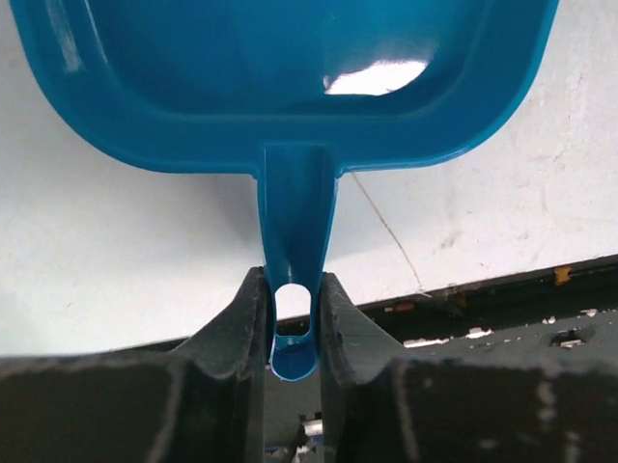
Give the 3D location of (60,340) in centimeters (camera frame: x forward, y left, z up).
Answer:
(17.9, 10.9, -4.8)

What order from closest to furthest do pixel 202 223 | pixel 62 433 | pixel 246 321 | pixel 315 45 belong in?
pixel 62 433 < pixel 246 321 < pixel 315 45 < pixel 202 223

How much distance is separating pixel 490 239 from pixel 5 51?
170 mm

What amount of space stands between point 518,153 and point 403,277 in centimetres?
6.1

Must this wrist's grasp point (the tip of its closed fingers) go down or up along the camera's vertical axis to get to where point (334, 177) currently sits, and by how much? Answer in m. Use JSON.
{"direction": "up", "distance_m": 0.032}

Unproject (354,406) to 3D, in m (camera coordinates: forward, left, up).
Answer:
(0.047, -0.005, -0.020)

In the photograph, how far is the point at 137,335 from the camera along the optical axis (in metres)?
0.179

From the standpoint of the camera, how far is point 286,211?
117 millimetres

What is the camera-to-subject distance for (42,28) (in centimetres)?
9.5

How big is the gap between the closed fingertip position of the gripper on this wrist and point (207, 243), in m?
0.038

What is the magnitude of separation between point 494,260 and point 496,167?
0.041 meters

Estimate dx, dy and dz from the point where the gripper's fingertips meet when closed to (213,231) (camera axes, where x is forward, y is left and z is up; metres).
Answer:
(0.002, 0.032, 0.018)

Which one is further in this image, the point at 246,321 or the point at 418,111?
the point at 418,111

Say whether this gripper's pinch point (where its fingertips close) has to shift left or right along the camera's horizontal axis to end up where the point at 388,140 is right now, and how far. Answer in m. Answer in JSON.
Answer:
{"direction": "right", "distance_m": 0.024}

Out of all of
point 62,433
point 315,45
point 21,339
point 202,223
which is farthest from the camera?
point 21,339

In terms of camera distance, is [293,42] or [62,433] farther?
[293,42]

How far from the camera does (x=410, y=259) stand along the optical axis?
0.162 metres

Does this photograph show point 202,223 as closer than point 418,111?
No

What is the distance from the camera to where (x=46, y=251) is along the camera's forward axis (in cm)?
15.4

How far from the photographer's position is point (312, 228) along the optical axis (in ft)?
0.389

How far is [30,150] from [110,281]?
0.056m

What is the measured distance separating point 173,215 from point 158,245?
0.049ft

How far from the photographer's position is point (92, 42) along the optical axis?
10.9 centimetres

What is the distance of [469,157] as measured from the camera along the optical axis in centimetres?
14.0

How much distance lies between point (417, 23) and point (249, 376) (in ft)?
0.337

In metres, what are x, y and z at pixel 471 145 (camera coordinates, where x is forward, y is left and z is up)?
(0.106, -0.041, 0.022)

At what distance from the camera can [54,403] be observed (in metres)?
0.032
